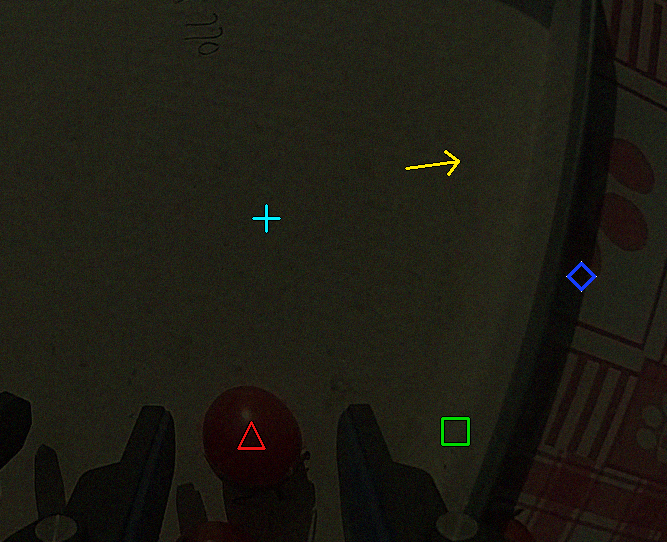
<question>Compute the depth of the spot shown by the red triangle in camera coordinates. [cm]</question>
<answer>11.3</answer>
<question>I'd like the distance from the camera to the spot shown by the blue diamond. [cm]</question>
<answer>12.8</answer>
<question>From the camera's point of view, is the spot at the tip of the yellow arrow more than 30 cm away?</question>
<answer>Nope</answer>
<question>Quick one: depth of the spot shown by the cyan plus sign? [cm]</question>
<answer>13.1</answer>
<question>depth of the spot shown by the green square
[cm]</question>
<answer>12.9</answer>
